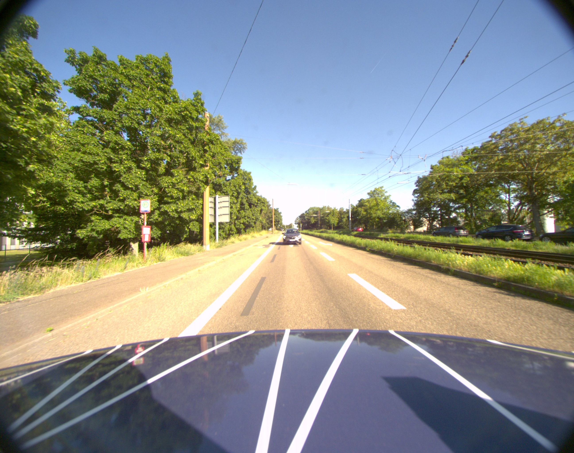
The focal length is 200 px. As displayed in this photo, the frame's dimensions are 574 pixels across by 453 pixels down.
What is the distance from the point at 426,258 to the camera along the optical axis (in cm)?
746

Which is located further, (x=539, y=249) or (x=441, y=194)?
(x=441, y=194)

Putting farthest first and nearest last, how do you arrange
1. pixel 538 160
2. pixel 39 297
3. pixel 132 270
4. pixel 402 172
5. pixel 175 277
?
pixel 538 160 → pixel 402 172 → pixel 132 270 → pixel 175 277 → pixel 39 297

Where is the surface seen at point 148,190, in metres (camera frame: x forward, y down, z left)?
(11.20, -2.10, 7.73)

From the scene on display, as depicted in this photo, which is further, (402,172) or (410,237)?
(410,237)

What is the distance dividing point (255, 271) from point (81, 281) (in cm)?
548

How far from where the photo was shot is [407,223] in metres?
53.5

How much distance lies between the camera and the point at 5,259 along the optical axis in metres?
26.8

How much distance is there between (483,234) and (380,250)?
17970mm

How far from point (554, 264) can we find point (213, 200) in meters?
21.9

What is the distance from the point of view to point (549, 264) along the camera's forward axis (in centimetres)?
759

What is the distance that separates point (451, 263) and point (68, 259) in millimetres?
34033

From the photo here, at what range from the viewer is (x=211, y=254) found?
13.7 meters

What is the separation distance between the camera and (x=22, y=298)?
16.2 feet

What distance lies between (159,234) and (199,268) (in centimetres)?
573

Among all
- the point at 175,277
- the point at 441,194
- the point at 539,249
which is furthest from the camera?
the point at 441,194

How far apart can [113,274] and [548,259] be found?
18.5 m

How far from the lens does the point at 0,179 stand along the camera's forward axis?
435cm

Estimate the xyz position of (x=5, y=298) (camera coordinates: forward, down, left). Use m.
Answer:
(4.84, 1.67, 6.78)

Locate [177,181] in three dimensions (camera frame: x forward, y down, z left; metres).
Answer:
(12.26, -2.90, 6.71)

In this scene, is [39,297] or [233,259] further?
[233,259]

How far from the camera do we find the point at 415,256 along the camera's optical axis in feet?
27.3

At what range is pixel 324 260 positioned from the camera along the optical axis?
1017cm
